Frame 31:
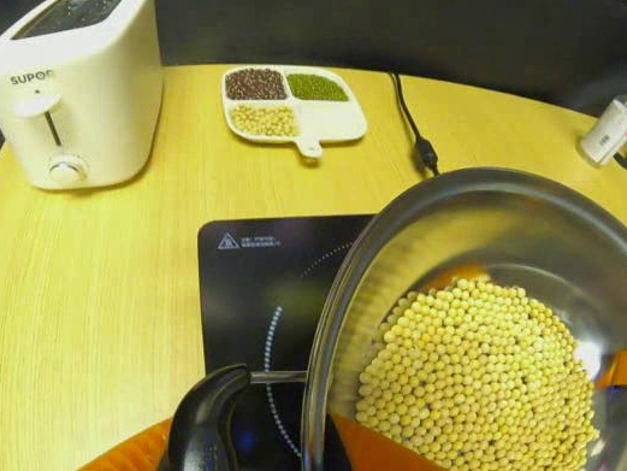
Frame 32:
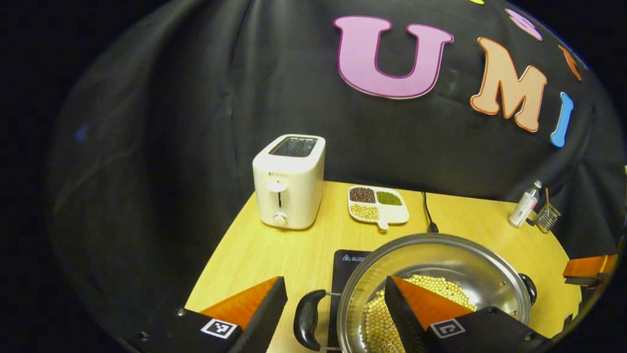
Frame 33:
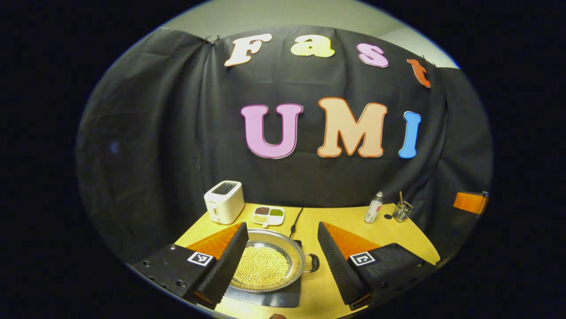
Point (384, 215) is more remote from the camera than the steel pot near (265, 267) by 27.3 centimetres.
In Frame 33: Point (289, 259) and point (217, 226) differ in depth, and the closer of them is point (289, 259).
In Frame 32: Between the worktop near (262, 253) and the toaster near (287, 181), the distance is 15.7 centimetres.
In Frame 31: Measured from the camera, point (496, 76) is 53.2 centimetres away.
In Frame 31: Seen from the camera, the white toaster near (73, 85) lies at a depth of 20.3 centimetres.
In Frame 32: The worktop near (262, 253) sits 32.9 centimetres from the camera.
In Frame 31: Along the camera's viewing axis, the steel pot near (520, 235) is 20.4 centimetres out.
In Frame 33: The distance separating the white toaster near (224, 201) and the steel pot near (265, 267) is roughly 33.4 centimetres.
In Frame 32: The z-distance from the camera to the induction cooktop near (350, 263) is 26.3 centimetres.
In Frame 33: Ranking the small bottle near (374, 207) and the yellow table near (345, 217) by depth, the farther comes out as the yellow table.
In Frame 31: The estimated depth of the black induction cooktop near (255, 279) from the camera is 22.4 centimetres.
